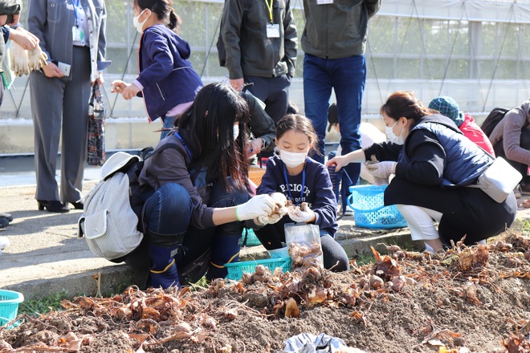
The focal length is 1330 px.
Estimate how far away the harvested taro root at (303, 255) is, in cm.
672.7
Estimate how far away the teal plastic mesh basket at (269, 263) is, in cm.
720.5
